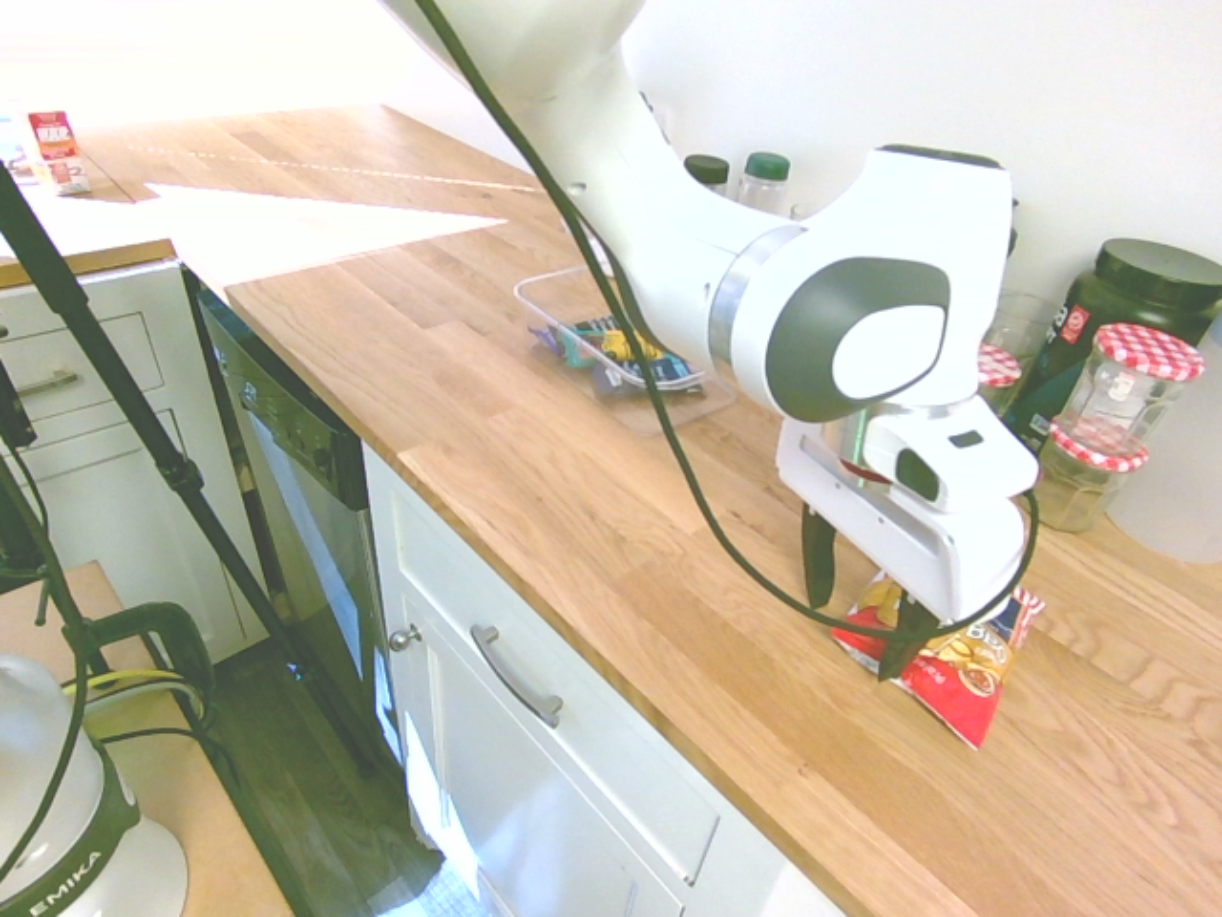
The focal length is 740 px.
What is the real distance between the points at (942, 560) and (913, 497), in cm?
4.1
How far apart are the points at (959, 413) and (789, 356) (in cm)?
14.2
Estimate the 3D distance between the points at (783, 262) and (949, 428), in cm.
15.2
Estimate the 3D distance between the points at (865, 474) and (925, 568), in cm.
6.5
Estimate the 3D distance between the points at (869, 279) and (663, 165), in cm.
13.0
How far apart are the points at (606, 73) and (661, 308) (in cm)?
12.6
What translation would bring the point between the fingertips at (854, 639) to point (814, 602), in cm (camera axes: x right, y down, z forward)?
-2.3, -2.3, 2.6
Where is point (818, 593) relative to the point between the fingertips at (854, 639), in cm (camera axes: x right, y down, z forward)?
-2.1, -3.1, 2.2
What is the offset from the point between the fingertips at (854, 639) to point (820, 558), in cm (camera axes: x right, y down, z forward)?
-2.5, -6.0, 0.4
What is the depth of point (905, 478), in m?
0.42
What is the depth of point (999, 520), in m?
0.41
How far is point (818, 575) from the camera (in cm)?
57.6
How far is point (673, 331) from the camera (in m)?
0.42
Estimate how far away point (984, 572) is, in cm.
41.1
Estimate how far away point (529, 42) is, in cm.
23.5
